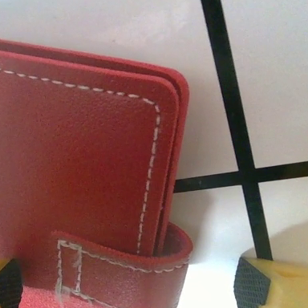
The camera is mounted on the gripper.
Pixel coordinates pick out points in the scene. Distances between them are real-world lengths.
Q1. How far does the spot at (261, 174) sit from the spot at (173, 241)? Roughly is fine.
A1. 1in.

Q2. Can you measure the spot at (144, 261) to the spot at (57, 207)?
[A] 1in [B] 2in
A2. A

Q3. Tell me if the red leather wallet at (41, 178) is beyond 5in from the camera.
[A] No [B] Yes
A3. A

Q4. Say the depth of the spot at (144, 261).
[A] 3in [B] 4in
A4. A

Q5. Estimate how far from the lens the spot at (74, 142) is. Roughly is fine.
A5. 3in.

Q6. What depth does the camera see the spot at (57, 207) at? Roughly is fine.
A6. 3in.

